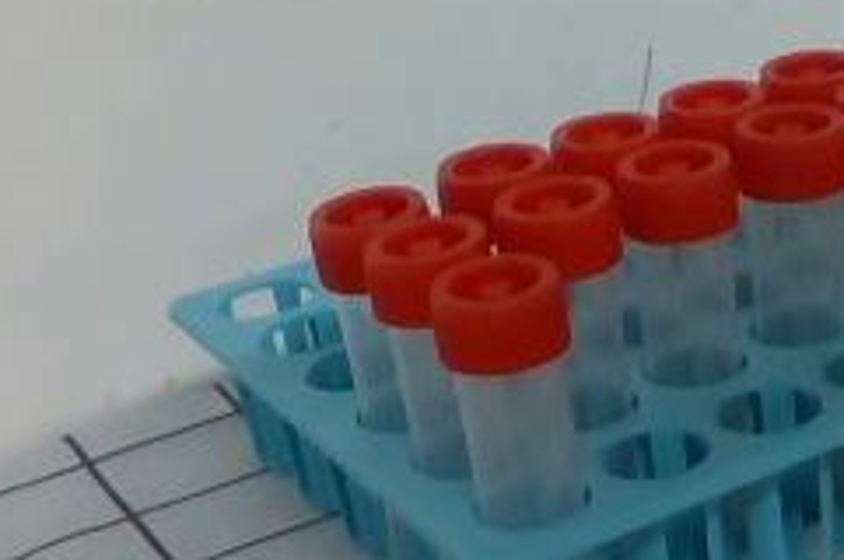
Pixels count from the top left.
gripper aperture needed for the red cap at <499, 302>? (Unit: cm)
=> 3 centimetres.
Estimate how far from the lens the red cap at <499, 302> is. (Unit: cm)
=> 45 centimetres.
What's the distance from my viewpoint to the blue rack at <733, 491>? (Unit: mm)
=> 504 millimetres.
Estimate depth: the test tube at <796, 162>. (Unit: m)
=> 0.52 metres.
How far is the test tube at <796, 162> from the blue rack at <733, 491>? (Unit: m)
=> 0.08 metres.
